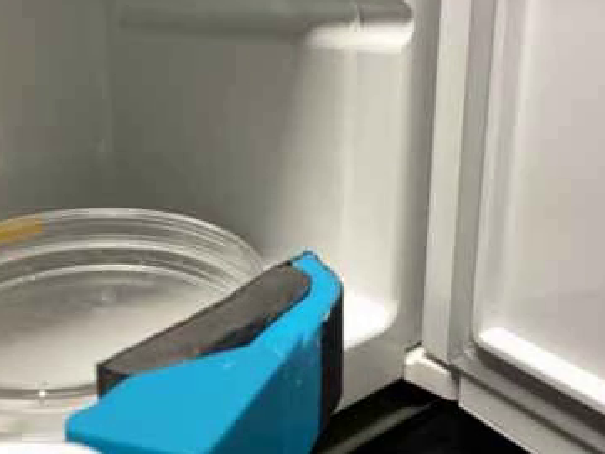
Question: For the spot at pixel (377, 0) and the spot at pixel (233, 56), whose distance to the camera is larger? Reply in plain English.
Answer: Out of the spot at pixel (377, 0) and the spot at pixel (233, 56), the one further from the camera is the spot at pixel (233, 56).

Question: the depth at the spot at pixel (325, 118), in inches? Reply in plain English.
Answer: Looking through the camera, the spot at pixel (325, 118) is about 14.5 inches away.

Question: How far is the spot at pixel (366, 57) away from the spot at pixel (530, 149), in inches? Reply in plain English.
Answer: The direct distance between the spot at pixel (366, 57) and the spot at pixel (530, 149) works out to 3.6 inches.

